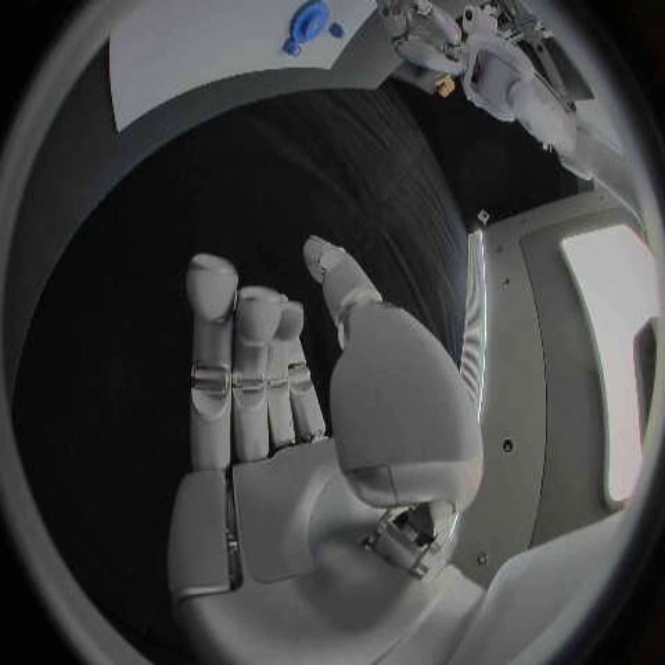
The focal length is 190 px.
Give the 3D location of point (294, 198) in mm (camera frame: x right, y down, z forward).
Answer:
(-135, -446, 701)

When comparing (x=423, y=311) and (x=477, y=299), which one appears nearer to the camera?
(x=423, y=311)

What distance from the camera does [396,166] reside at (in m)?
1.212

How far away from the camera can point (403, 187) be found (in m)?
1.226

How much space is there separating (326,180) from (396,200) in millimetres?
614

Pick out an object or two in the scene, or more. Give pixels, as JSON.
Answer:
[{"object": "board", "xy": [180, 57]}]

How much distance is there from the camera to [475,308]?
165.9cm

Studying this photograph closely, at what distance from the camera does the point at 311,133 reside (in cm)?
77.2

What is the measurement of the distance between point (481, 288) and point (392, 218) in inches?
61.01

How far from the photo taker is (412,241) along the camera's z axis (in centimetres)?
119.0

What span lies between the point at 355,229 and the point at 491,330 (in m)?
1.627

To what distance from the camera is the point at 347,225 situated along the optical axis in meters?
0.861

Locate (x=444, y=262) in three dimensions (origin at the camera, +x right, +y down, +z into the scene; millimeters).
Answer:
(1086, -516, 1492)

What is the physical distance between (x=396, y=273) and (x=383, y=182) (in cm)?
52.9

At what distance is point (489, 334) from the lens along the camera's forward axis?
1419 mm

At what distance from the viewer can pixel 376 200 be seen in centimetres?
100.7

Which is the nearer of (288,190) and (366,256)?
(288,190)

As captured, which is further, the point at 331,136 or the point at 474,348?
the point at 474,348
